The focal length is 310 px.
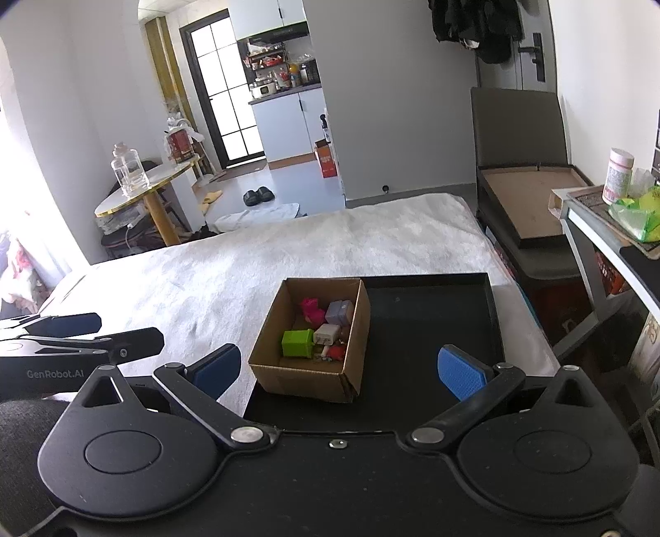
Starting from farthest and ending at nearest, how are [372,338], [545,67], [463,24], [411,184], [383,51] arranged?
1. [411,184]
2. [383,51]
3. [463,24]
4. [545,67]
5. [372,338]

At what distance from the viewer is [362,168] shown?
5.758ft

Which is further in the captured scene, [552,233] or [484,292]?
[552,233]

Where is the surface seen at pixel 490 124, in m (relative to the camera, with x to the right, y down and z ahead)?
(0.481, -0.465, 0.814)

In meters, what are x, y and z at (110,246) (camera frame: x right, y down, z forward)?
(-1.347, -0.144, 1.443)

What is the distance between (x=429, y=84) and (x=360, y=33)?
0.468m

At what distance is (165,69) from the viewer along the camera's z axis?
7.765 feet

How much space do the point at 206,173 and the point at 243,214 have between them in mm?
1519

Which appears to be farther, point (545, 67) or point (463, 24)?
point (463, 24)

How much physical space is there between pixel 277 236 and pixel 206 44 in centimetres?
301.4

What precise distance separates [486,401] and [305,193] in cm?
228.5

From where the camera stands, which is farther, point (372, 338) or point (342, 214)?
point (342, 214)

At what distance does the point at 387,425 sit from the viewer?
1.330ft

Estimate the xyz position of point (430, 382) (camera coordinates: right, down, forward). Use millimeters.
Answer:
(142, 174, 445)

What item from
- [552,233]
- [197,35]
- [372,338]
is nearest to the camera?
[372,338]

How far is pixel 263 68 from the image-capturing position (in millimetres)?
2545

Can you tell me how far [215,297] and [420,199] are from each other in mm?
643

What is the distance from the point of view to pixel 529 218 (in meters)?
0.713

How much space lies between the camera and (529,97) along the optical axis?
75.8 centimetres

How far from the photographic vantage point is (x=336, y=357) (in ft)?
1.618

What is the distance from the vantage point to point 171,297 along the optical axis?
772 mm

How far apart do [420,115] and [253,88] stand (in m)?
1.770

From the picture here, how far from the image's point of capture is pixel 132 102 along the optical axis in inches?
56.69
